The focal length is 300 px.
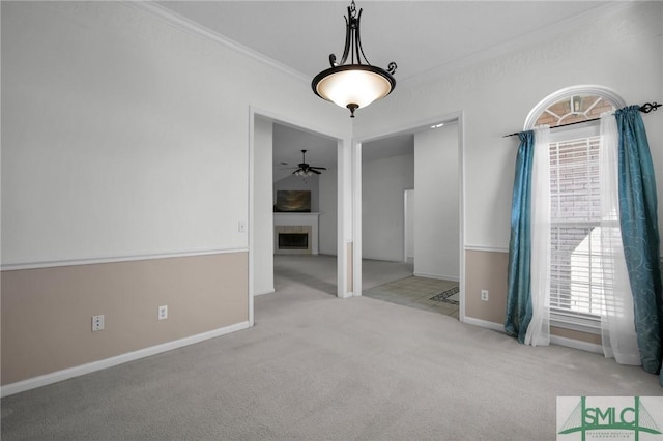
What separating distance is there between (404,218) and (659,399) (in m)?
6.60

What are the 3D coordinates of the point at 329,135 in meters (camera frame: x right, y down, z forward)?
(-0.02, -1.23, 4.31)

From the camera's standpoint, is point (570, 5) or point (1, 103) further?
point (570, 5)

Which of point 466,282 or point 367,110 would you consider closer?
point 466,282

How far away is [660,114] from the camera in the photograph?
2.37 metres

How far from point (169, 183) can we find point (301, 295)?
2.67 meters

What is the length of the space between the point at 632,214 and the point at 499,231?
1023mm

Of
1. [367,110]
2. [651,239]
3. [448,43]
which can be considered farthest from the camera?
[367,110]

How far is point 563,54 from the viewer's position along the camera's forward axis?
111 inches

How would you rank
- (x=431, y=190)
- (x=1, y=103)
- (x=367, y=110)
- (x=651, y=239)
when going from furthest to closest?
1. (x=431, y=190)
2. (x=367, y=110)
3. (x=651, y=239)
4. (x=1, y=103)

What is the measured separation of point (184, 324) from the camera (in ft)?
9.32

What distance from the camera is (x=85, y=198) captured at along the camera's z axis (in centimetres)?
229

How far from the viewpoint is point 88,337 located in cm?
231

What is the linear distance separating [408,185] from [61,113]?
7.37m

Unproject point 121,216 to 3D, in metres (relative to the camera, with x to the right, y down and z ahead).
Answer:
(-1.72, -0.03, 2.46)

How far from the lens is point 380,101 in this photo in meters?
4.27

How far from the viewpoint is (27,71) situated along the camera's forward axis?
2.07 m

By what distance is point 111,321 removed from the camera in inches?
95.0

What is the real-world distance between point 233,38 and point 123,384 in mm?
3212

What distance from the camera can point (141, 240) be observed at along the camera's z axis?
2.57m

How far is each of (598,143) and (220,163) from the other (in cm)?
353

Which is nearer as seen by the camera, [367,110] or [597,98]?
[597,98]

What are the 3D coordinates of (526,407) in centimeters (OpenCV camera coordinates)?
(121, 116, 186)
